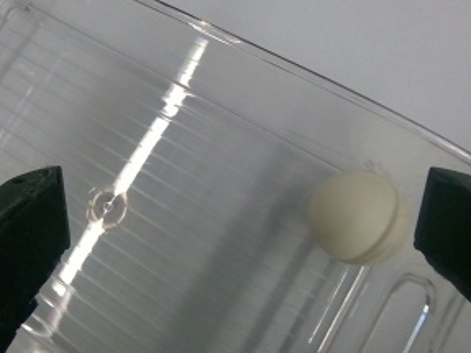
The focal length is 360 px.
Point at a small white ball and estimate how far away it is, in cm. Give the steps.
Position in the image: (361, 222)
Edges: (324, 183), (393, 252)
Size in pixels = √((393 − 324)² + (252 − 183)²) = 98 px
Actual size ≈ 3.6 cm
Distance = focal length × actual size / size in pixels = 360 × 3.6 / 98 = 13.2 cm
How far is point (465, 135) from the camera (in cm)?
17.4
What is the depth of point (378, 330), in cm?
16.3
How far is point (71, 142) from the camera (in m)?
0.198
